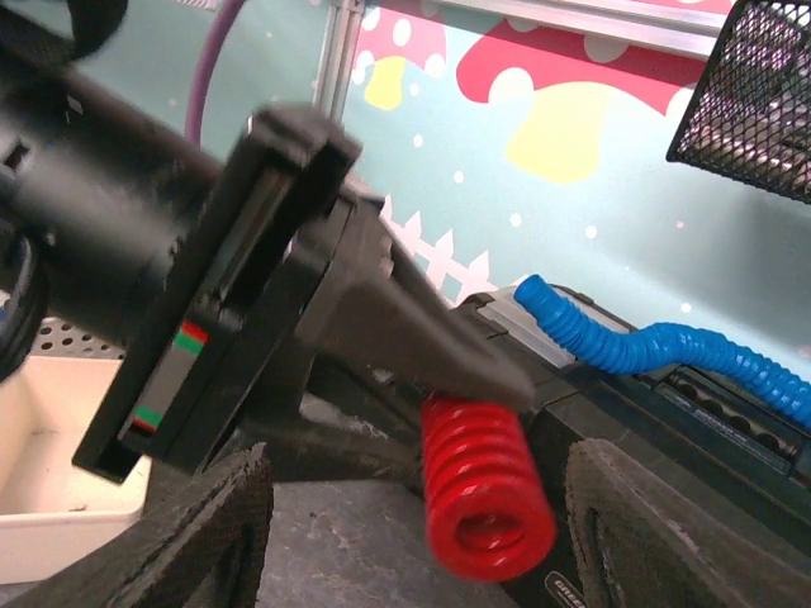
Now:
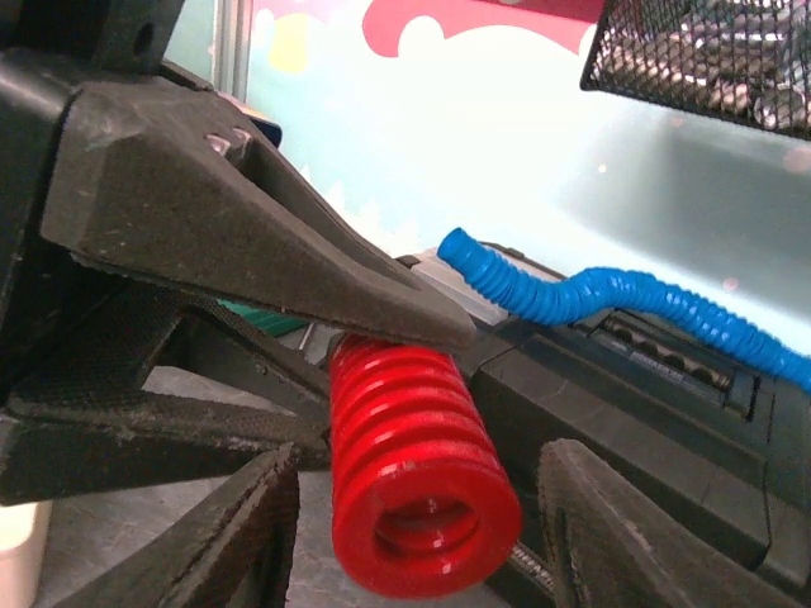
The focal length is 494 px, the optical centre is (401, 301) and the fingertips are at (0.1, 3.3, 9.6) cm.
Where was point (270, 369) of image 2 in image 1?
[375, 401]
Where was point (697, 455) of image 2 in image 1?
[756, 520]
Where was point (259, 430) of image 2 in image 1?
[377, 451]
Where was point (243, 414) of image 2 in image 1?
[368, 440]
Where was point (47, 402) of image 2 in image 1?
[262, 423]
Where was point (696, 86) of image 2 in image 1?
[781, 169]
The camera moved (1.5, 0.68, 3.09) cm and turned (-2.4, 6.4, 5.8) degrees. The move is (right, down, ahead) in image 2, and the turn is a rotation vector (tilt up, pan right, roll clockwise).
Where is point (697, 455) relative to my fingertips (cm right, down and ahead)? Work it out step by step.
Match in image 1: (756, 520)
Lens distortion: small
Without the rotation = (756, 520) rotated by (2.4, -6.4, -5.8) degrees = (691, 450)
Parallax in x = 691 - 697 = -6 px, too small to triangulate
Estimated depth: about 24.9 cm
Right of the camera: about 15.1 cm
Down from the camera: about 7.8 cm
From the fingertips = (right, down, depth) - fingertips = (15.1, 7.8, 24.9) - (0.1, 3.3, 9.6) = (15.0, 4.5, 15.3) cm
Is that point where the fingertips would close? no
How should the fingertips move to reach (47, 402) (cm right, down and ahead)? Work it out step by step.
Match in image 1: (262, 423)
Lens distortion: small
Without the rotation = (262, 423) rotated by (2.4, -6.4, -5.8) degrees = (215, 422)
Parallax in x = 215 - 47 = 168 px
Pixels from centre = 215 - 401 = -186 px
Depth = (focal length * move right - pixels from centre * move ahead) / parallax = (494 * 1.5 - (-186) * 3.09) / 168 = (741 - (-574.74)) / 168 = 1315.74 / 168 = 7.8 cm
Right of the camera = (x - centre x) * depth / focal length = (47 - 401) * 7.8 / 494 = -5.6 cm
Down from the camera = (y - centre y) * depth / focal length = (402 - 301) * 7.8 / 494 = 1.6 cm
From the fingertips = (right, down, depth) - fingertips = (-5.6, 1.6, 7.8) - (0.1, 3.3, 9.6) = (-5.7, -1.7, -1.8) cm
Is that point where the fingertips would close? no
